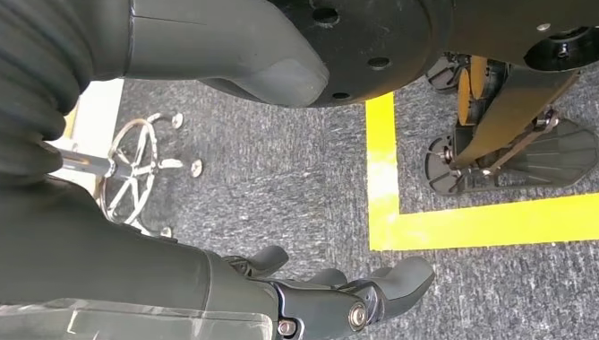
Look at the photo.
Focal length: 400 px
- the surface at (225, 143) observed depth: 1.05 metres
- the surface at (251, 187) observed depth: 0.95 metres
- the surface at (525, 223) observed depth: 0.56 metres
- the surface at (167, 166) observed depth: 1.17 metres
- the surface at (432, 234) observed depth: 0.65 metres
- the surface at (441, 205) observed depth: 0.65 metres
